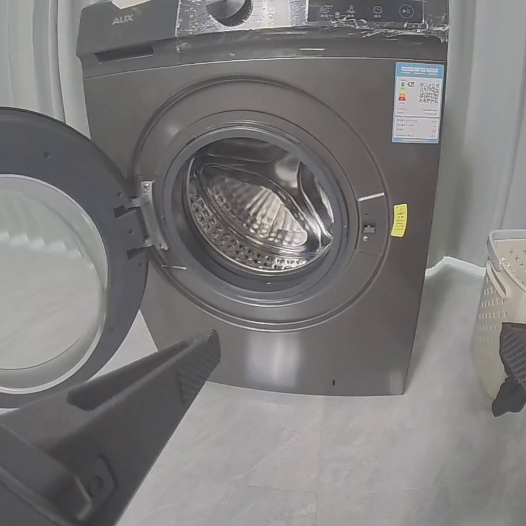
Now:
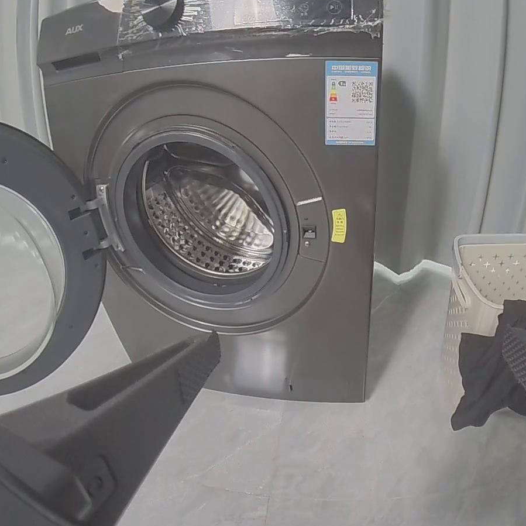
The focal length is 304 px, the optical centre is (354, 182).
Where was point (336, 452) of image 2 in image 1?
[380, 444]
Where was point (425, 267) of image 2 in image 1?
[447, 264]
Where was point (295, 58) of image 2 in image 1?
[365, 58]
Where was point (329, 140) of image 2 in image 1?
[396, 137]
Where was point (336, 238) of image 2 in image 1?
[396, 232]
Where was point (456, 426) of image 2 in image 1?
[496, 412]
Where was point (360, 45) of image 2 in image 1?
[430, 48]
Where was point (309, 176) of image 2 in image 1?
[373, 172]
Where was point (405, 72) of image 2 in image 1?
hidden
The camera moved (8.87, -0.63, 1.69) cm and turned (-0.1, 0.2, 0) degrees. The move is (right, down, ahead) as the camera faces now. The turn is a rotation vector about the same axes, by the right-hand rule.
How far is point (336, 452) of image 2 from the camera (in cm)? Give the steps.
Match in image 1: (380, 444)
Lens distortion: too large to triangulate
Estimated depth ~ 49.9 cm
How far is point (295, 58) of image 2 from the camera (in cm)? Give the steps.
Match in image 1: (365, 58)
Lens distortion: too large to triangulate
Estimated depth ~ 36.7 cm
